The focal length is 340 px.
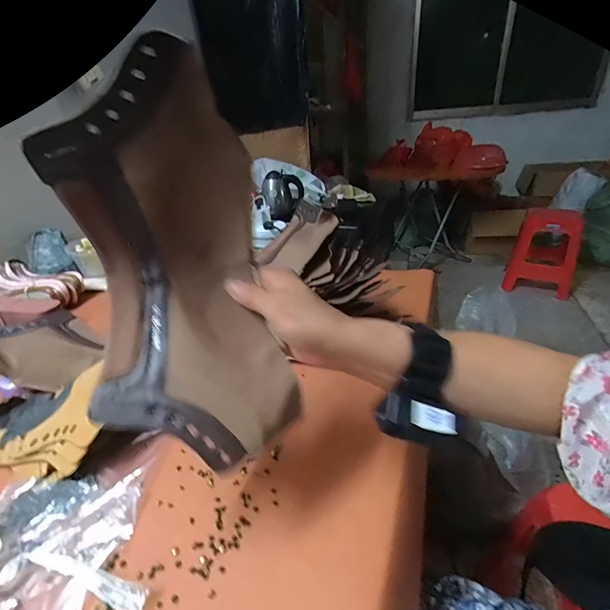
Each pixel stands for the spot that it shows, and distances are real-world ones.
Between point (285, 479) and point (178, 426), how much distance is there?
15.5cm

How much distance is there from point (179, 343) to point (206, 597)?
20.5 cm

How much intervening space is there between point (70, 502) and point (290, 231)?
43.6 centimetres

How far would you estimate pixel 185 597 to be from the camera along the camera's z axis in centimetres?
27.4

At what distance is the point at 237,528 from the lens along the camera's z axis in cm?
31.7

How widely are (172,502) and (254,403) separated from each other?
165 millimetres

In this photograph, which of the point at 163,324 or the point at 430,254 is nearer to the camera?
the point at 163,324

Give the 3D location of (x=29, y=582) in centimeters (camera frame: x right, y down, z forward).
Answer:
(-23.5, 23.7, 28.9)

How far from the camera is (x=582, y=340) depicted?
1404mm

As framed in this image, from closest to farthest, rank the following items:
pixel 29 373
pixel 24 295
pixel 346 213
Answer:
pixel 29 373 < pixel 24 295 < pixel 346 213

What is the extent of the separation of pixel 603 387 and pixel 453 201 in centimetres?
153.2

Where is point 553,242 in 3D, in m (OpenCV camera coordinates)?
(1.112, -0.278, 1.516)

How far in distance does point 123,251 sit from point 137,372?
3.78 inches

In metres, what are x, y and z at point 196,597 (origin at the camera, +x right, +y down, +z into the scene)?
(-0.087, 0.236, 0.274)

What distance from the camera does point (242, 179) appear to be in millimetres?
271

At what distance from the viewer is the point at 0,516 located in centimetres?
34.1

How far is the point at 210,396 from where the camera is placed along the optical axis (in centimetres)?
27.0

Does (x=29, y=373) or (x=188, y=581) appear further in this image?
(x=29, y=373)

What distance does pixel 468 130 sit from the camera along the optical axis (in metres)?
1.516

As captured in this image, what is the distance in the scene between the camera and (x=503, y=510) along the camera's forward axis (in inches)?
29.33

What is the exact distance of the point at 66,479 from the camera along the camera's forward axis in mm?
366

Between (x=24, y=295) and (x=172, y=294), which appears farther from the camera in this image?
(x=24, y=295)

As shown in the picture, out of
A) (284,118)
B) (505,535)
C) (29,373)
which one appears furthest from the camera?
(284,118)
